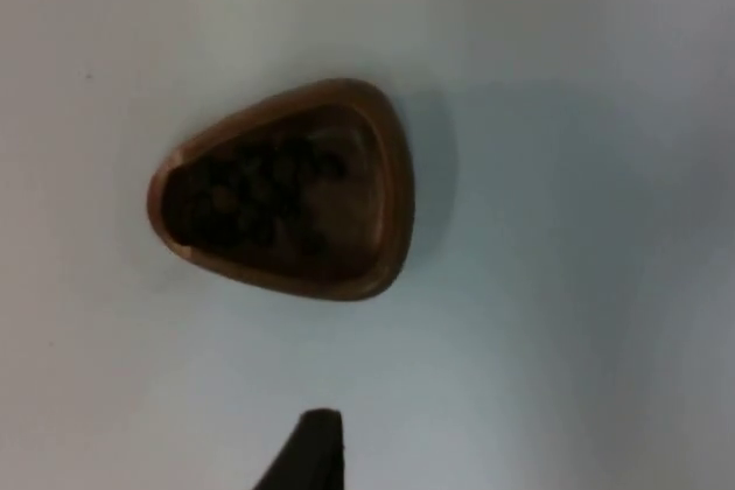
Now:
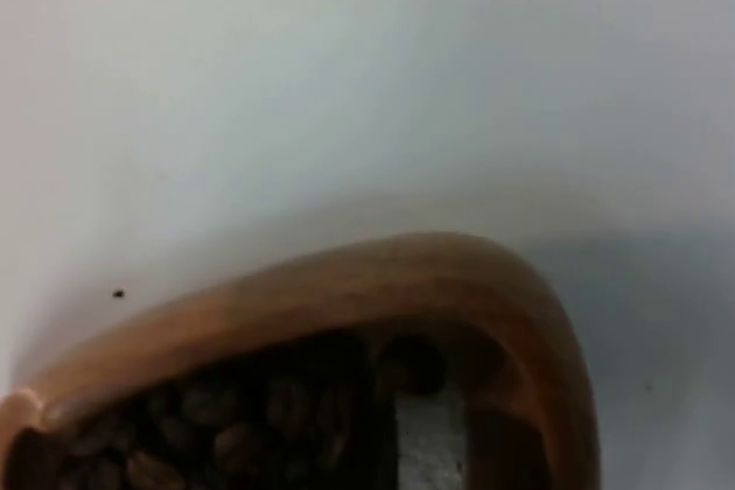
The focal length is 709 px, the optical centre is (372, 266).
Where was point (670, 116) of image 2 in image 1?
[456, 35]
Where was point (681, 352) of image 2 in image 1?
[469, 144]
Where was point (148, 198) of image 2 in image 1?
[228, 83]
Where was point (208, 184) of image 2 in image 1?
[254, 75]
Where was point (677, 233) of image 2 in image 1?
[463, 88]
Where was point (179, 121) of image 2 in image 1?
[242, 47]
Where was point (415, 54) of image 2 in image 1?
[344, 12]
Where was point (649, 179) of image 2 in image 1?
[449, 64]
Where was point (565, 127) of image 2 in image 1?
[411, 42]
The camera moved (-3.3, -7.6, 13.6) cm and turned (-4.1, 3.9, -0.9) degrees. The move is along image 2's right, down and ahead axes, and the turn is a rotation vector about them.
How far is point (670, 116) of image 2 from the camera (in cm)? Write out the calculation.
In image 1: (456, 35)
Lens distortion: small
Without the rotation = (456, 35) rotated by (4.1, -3.9, 0.9) degrees = (413, -20)
Shift in x = 413 − 670 = -257 px
Pixels from centre = 413 − 372 = 41 px
Depth = (focal length × move right − pixels from centre × move ahead) / shift = (709 × (-3.3) − 41 × 13.6) / (-257) = (-2339.7 − 557.6) / (-257) = -2897.3 / (-257) = 11.3 cm
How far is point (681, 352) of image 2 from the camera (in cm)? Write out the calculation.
In image 1: (469, 144)
Lens distortion: small
Without the rotation = (469, 144) rotated by (4.1, -3.9, 0.9) degrees = (424, 93)
Shift in y = 93 − 352 = -259 px
Pixels from centre = 93 − 266 = -173 px
Depth = (focal length × move down − pixels from centre × move ahead) / shift = (709 × (-7.6) − (-173) × 13.6) / (-259) = (-5388.4 − (-2352.8)) / (-259) = -3035.6 / (-259) = 11.7 cm
